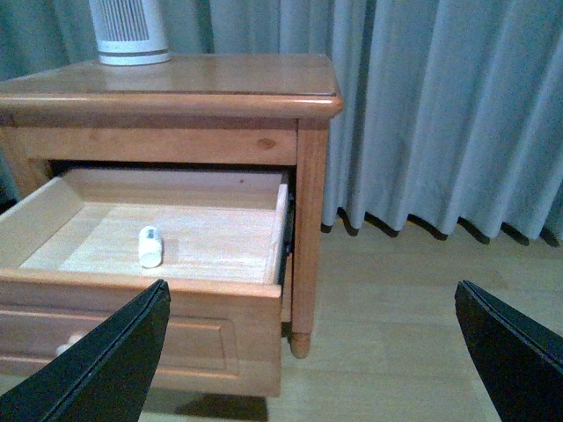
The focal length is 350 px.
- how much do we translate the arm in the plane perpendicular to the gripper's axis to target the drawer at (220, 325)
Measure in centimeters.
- 6.2 cm to the left, 16.6 cm down
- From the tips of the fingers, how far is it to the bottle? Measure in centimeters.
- 33.9 cm
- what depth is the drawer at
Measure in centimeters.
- 30.5 cm
